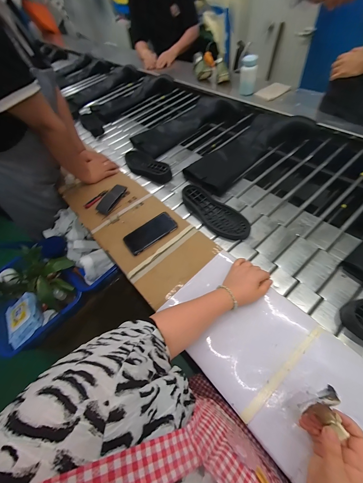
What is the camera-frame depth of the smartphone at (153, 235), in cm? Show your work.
Edges: (127, 248), (172, 218)
Physical size across the line of sight ≈ 16.7 cm
Size in the image = sqrt((172 - 127)^2 + (248 - 218)^2) = 54 px
Focal length ≈ 210 px
Distance = focal length * physical size / size in the image = 210 * 16.7 / 54 = 64.9 cm
